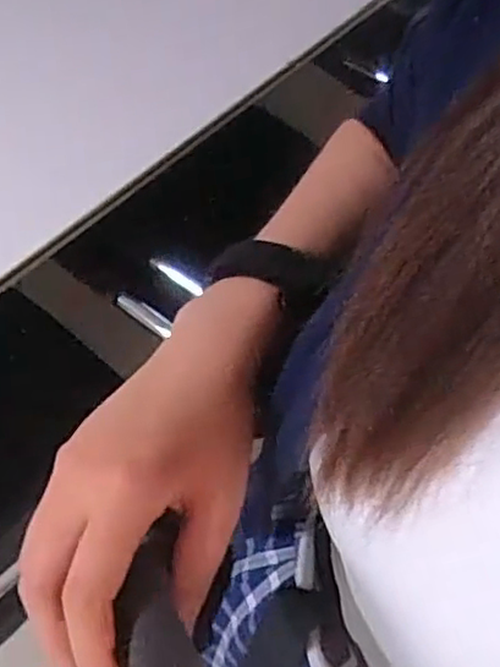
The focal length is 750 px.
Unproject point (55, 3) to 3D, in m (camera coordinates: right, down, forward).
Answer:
(-0.329, -0.558, 1.194)

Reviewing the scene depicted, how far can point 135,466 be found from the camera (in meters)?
0.27

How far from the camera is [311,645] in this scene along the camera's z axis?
0.42m

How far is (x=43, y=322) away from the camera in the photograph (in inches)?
42.20

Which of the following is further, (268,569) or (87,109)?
(87,109)

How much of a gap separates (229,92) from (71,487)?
1480 millimetres

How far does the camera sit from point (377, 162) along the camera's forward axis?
0.41 m

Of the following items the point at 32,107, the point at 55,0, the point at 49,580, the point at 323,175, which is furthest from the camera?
the point at 32,107

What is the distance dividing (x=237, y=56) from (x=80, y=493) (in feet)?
4.79

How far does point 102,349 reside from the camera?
1.10 m

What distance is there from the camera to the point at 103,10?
126.5cm

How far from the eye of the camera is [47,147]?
58.18 inches

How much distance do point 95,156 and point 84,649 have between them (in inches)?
55.60

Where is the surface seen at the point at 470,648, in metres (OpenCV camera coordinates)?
(0.060, 0.087, 0.223)

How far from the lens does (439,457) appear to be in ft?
0.72

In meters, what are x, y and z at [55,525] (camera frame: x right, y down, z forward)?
(-0.072, 0.070, 0.278)

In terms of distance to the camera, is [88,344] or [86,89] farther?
[86,89]

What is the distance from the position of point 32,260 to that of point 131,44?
0.74m

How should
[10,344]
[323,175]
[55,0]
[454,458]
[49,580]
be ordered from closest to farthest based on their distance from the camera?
1. [454,458]
2. [49,580]
3. [323,175]
4. [10,344]
5. [55,0]

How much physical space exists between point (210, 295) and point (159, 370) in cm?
4.4

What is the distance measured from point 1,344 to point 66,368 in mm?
102

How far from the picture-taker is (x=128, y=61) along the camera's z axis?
1405 mm

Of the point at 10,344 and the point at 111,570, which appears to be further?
the point at 10,344
